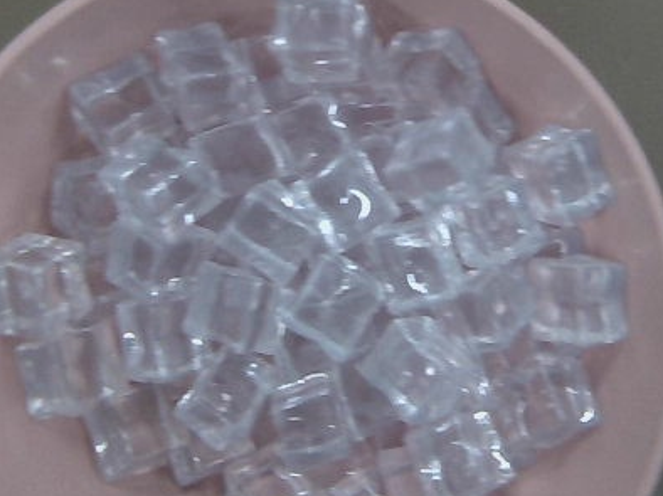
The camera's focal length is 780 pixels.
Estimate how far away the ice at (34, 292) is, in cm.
22.2
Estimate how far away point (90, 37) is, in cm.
20.6
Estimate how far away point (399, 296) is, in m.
0.234
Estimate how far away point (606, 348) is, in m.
0.236
